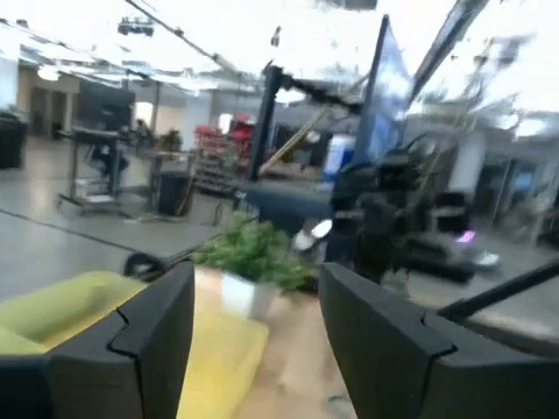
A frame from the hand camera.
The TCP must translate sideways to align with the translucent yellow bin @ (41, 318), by 21 centimeters to the left.
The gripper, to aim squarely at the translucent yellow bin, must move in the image down.
